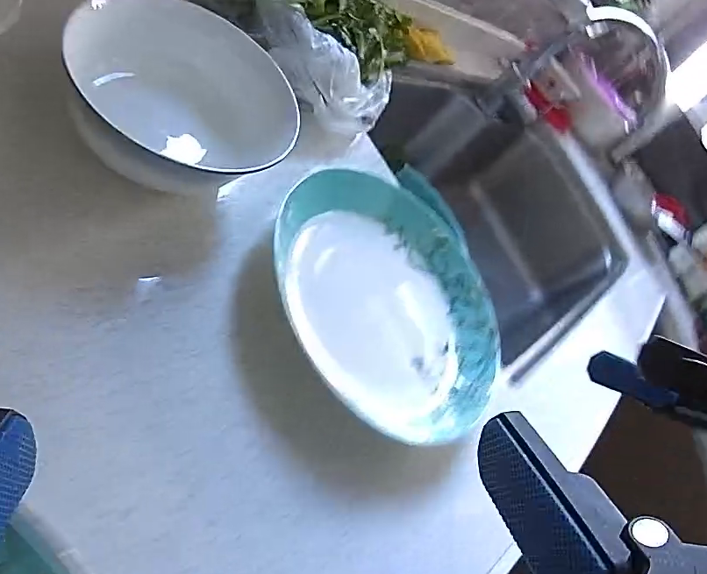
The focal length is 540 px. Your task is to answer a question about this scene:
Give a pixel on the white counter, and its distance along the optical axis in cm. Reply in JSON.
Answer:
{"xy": [115, 315], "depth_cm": 26.5}

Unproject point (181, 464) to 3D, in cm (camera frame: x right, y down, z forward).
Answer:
(-8.4, 9.0, 25.3)

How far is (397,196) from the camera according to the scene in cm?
46.6

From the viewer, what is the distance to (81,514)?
20.8 centimetres

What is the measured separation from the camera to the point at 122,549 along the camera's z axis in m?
0.213

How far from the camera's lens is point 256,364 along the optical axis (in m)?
0.312

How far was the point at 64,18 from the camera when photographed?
0.334m

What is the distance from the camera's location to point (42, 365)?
0.227 meters

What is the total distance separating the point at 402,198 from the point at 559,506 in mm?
401

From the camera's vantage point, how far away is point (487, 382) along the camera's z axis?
43.1 centimetres

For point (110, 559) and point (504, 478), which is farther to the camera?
point (110, 559)

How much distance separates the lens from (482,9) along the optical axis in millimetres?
903

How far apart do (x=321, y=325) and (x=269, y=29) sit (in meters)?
0.262

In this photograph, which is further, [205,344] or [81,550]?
[205,344]

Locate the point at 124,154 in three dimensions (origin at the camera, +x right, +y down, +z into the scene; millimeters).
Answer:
(-127, -75, 278)

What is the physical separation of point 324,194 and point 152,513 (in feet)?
0.861

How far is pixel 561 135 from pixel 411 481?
1133 mm

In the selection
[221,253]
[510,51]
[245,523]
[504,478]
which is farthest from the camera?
[510,51]
